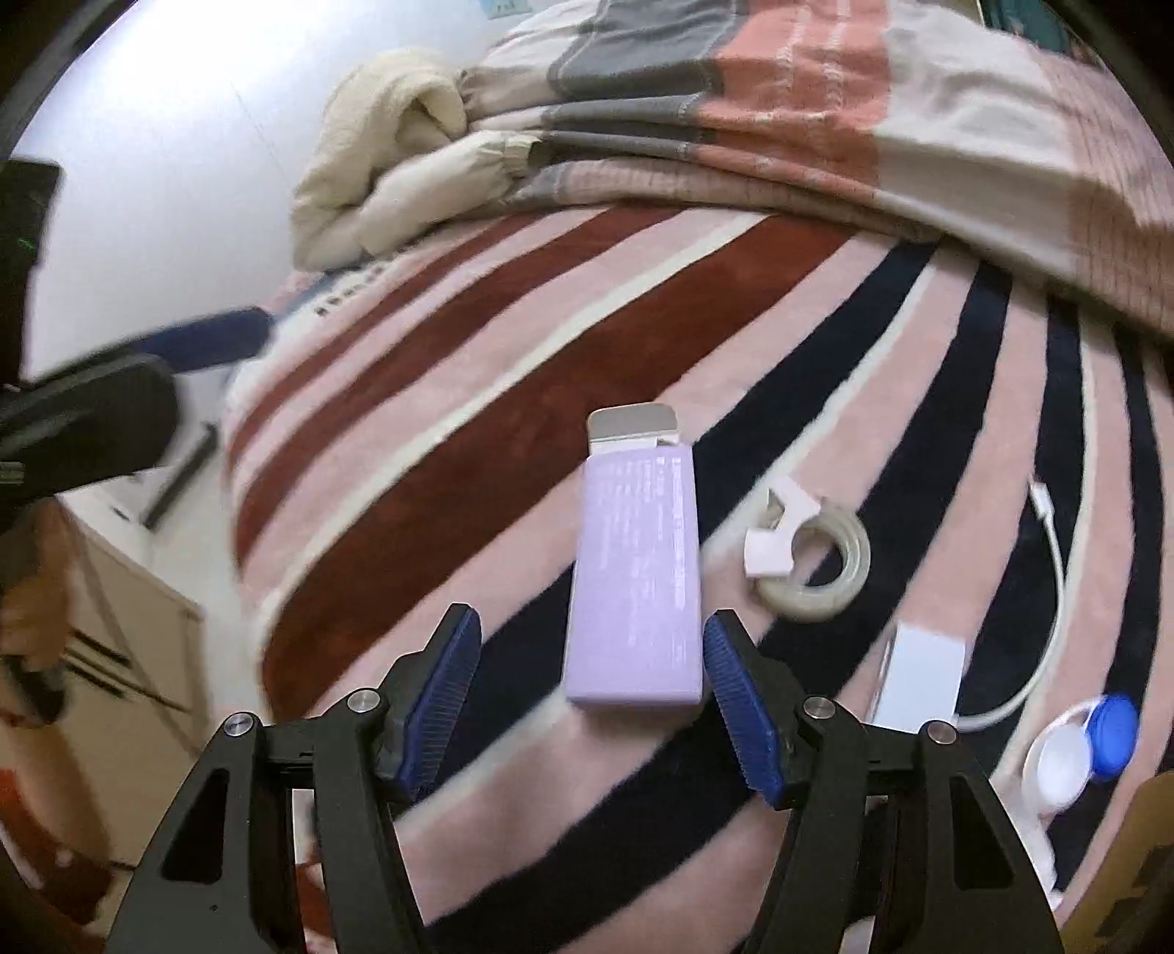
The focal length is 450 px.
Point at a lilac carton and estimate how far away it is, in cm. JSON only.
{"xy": [633, 630], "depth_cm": 11.7}
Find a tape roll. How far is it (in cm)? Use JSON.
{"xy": [797, 601], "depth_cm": 12.7}
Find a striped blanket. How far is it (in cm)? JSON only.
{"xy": [409, 439], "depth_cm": 23.6}
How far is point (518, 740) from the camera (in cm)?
13.2
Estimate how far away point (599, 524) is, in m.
0.140
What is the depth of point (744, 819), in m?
0.101
